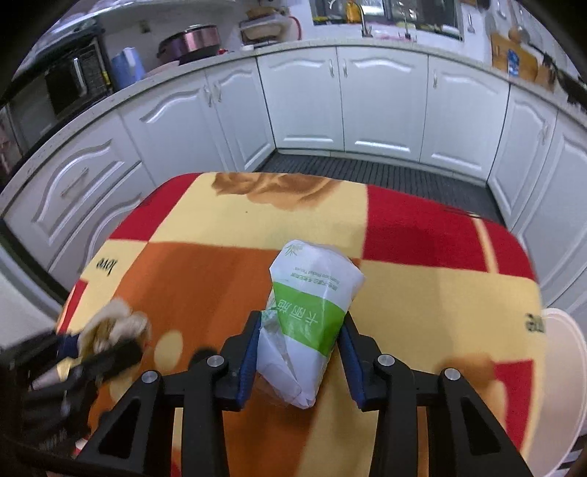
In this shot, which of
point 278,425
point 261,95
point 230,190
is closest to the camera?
point 278,425

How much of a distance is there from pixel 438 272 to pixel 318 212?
0.129m

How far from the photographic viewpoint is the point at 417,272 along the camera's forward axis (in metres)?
0.166

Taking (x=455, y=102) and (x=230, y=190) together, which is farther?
(x=455, y=102)

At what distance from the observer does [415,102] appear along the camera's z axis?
0.814 metres

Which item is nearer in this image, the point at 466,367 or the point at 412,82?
the point at 466,367

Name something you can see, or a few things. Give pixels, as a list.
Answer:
- pale round bin [565,389]

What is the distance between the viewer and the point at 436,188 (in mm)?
1000

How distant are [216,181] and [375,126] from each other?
109.7 centimetres

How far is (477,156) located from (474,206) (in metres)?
0.320

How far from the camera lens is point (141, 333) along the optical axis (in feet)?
0.359

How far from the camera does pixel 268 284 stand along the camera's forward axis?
182 mm

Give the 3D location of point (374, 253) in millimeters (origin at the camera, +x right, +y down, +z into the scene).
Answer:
(67, -6, 185)

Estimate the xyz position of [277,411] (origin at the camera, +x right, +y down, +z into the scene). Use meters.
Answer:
(-0.012, 0.096, 0.121)

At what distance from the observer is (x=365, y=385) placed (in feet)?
0.217

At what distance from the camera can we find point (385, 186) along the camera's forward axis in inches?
41.44

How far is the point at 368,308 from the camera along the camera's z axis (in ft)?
0.513

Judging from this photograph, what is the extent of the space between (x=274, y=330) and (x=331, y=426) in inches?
3.06
